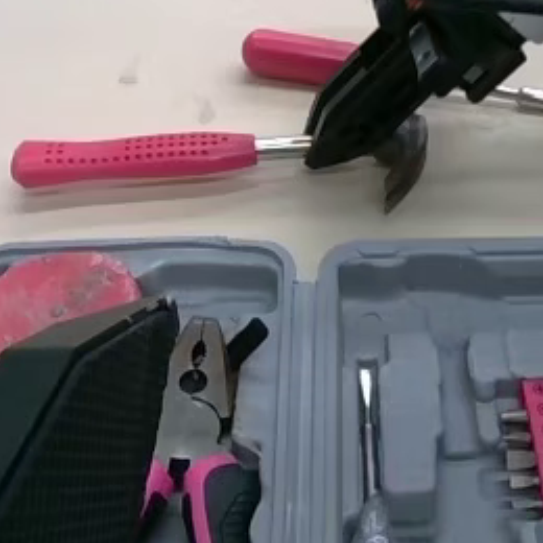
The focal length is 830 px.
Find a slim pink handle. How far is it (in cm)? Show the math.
Location: (180, 155)
Endpoints: (11, 165), (255, 152)
Size in pixels = sqrt((255 - 11)**2 + (165 - 152)**2) = 244 px
True size ~ 10.0 cm
Depth = focal length * true size / size in pixels = 830 * 10.0 / 244 = 34.0 cm
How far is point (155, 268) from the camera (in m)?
0.295
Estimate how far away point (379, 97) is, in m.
0.326
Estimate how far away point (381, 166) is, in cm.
35.6
